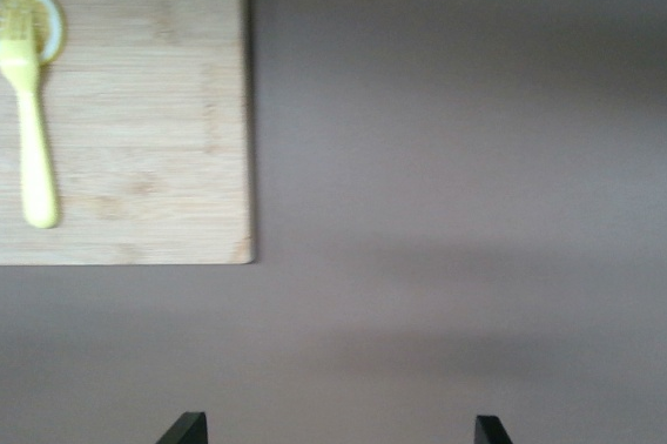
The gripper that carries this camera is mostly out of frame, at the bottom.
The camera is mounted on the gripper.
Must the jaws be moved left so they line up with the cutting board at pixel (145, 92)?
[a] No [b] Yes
b

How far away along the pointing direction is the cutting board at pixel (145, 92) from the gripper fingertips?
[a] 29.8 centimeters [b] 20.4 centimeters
b

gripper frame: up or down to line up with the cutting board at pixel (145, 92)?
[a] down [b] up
b

